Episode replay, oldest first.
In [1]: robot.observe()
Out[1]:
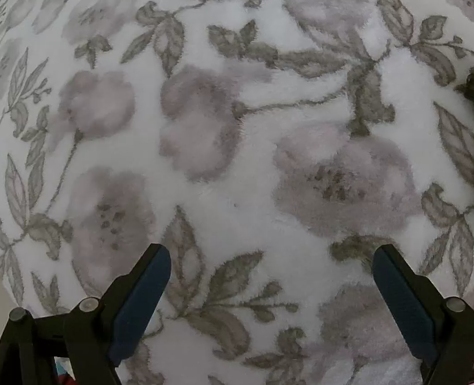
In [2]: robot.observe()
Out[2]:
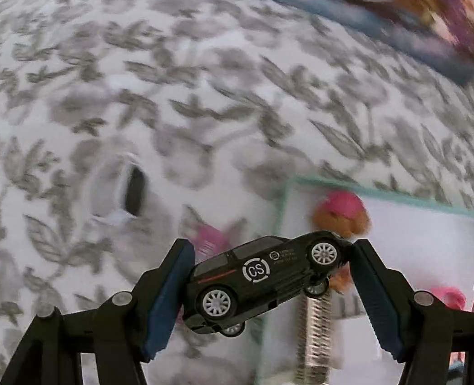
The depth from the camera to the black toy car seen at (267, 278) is 9.4 cm.
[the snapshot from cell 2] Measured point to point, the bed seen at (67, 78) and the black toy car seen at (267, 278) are 29.6 cm apart.
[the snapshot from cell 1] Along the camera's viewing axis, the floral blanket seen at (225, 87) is 13.9 cm out.
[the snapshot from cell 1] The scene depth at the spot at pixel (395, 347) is 11.4 cm.
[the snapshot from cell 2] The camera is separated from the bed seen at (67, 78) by 24.9 cm.
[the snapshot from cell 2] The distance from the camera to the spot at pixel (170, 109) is 25.1 cm.
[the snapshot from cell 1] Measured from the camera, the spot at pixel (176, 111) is 14.2 cm away.
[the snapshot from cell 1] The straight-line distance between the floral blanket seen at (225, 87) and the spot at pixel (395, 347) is 16.6 cm.
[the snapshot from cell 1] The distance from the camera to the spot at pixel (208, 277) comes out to 13.2 cm.
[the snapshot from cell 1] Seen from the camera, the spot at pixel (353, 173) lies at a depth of 12.6 cm.
